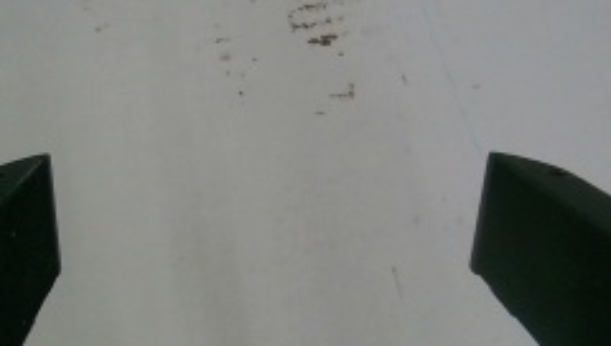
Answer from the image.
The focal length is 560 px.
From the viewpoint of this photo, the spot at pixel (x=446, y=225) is 27.7 centimeters away.
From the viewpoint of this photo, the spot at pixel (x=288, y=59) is 28.9 centimeters away.
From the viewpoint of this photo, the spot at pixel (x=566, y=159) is 30.3 centimeters away.
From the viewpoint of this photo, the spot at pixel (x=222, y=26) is 28.8 centimeters away.
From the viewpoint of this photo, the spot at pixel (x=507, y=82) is 31.2 centimeters away.
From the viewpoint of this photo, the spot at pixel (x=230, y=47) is 28.5 centimeters away.
